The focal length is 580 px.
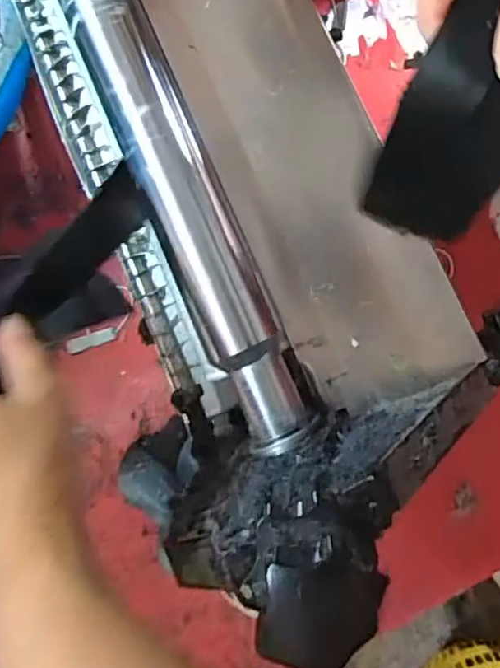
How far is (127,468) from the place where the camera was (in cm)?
54.2

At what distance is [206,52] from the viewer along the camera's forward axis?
33.6 cm

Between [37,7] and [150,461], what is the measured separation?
14.44 inches

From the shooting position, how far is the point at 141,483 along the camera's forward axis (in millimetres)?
536

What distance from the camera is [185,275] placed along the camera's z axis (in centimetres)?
31.5

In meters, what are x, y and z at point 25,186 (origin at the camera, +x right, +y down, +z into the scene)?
(-0.208, -0.144, 0.542)

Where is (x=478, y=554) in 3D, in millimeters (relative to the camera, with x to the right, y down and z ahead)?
(188, 165, 529)

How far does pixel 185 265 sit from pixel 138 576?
0.323 m

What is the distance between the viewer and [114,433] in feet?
1.804

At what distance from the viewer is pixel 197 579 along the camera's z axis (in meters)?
0.296

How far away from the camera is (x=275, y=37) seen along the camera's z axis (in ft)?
1.105

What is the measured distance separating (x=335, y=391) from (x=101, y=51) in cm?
23.3

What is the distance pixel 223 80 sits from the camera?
339 mm

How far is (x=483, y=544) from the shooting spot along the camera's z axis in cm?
53.0

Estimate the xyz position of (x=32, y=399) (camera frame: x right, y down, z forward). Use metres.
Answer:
(-0.088, 0.020, 0.264)

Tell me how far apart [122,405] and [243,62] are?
0.321m
